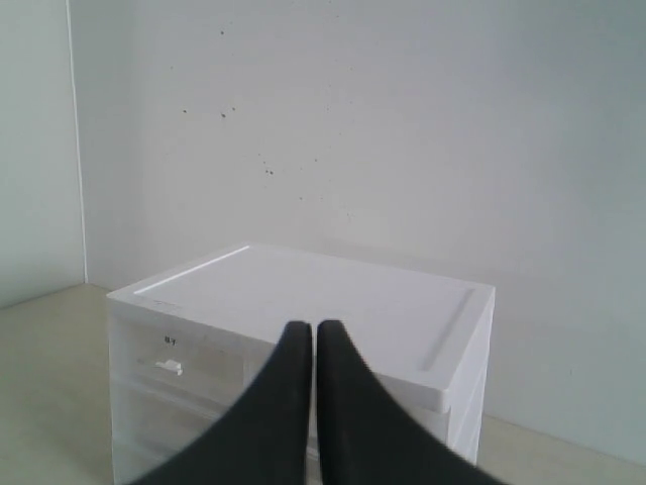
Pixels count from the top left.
Camera-to-point (513, 441) range in cm?
=> approx. 68.1 cm
How far is point (406, 124) from me, looking through this camera in cm?
=> approx. 70.4 cm
Estimate the camera's range to point (441, 460). I need it in cm.
=> approx. 6.5 cm
